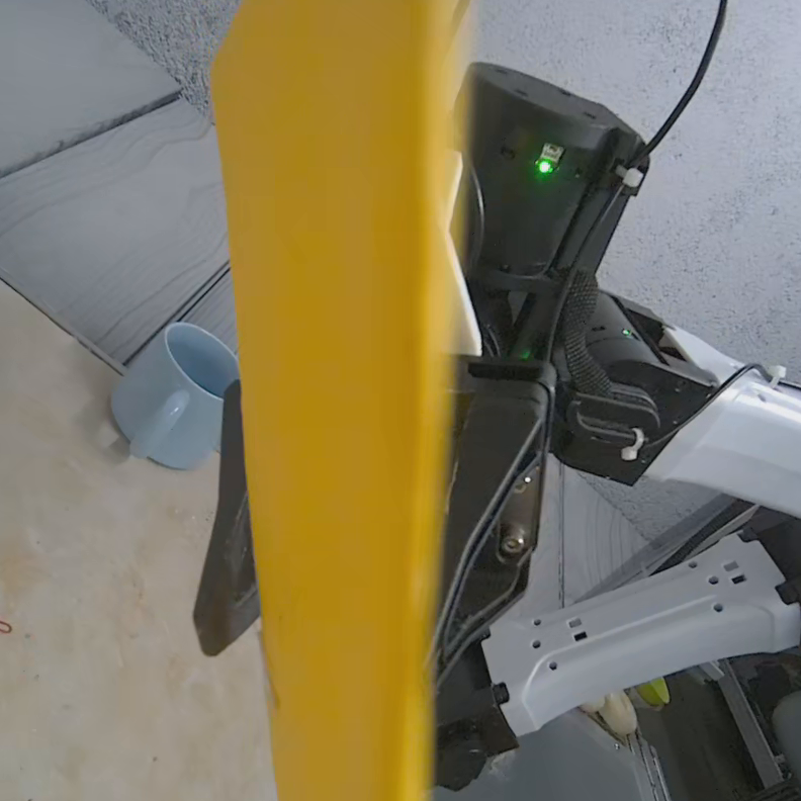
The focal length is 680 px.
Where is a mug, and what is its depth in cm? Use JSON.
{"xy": [169, 396], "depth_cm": 56.3}
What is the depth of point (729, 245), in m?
0.62
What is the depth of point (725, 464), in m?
0.33
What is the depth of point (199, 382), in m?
0.61
